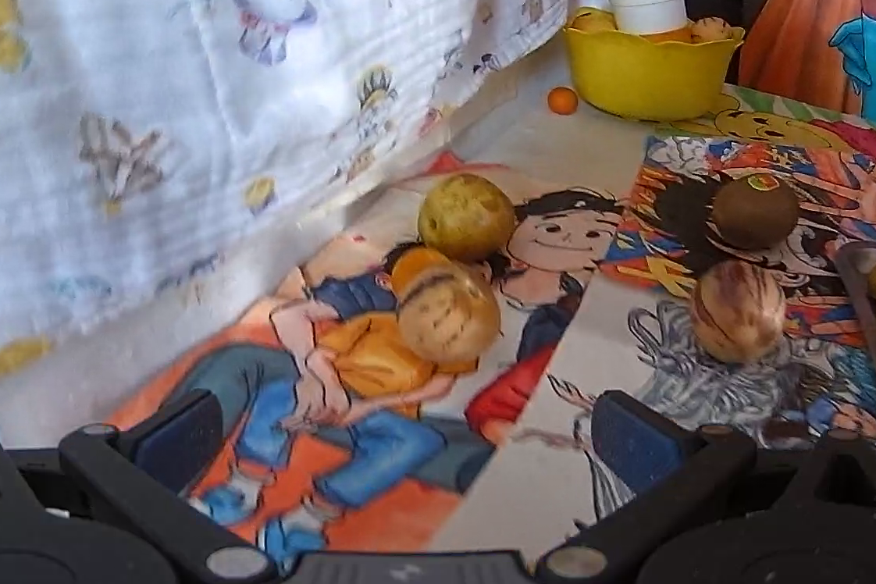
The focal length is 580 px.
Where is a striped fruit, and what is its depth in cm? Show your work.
Pixel: (449, 317)
Endpoints: (416, 355), (482, 273)
Size in pixels = sqrt((482 - 416)^2 + (355 - 273)^2) = 105 px
Real size: about 5.0 cm
Distance from the camera = focal length * real size / size in pixels = 580 * 5.0 / 105 = 27.6 cm
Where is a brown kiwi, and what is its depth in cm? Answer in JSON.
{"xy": [754, 212], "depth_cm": 32.3}
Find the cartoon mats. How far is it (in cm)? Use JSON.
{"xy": [387, 414], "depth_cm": 24.5}
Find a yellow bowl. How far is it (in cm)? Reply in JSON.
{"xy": [649, 77], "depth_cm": 52.0}
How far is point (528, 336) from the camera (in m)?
0.291
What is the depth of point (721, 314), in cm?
23.9
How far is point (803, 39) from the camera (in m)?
0.743
